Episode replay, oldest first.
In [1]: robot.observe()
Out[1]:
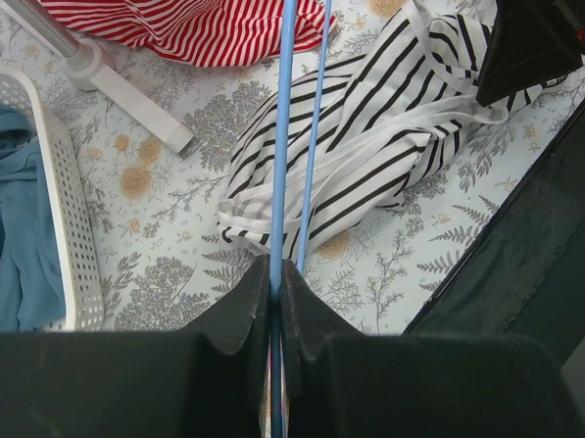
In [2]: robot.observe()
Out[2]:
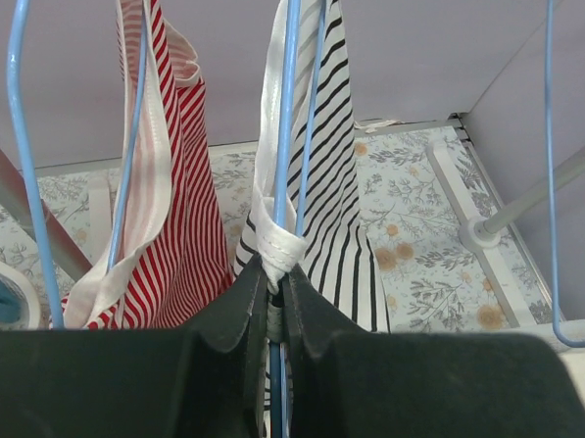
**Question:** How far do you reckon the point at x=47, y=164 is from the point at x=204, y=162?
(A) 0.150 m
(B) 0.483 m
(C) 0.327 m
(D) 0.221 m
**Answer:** (C) 0.327 m

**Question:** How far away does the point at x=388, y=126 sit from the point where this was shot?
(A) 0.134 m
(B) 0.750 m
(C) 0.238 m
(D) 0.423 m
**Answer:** (B) 0.750 m

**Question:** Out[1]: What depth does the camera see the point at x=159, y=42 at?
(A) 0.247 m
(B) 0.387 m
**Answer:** (B) 0.387 m

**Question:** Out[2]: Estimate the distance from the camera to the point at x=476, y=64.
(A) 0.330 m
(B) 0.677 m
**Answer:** (B) 0.677 m

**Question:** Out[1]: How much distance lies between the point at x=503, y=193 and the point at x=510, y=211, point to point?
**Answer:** 0.019 m

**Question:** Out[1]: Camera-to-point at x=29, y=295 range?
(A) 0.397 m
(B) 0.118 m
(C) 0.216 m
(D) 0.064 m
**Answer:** (A) 0.397 m

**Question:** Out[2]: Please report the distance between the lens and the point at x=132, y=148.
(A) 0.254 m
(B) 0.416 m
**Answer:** (A) 0.254 m

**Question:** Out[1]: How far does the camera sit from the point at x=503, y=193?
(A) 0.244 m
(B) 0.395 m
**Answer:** (B) 0.395 m

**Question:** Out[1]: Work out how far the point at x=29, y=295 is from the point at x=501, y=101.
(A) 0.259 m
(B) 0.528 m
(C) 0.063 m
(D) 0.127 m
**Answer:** (B) 0.528 m

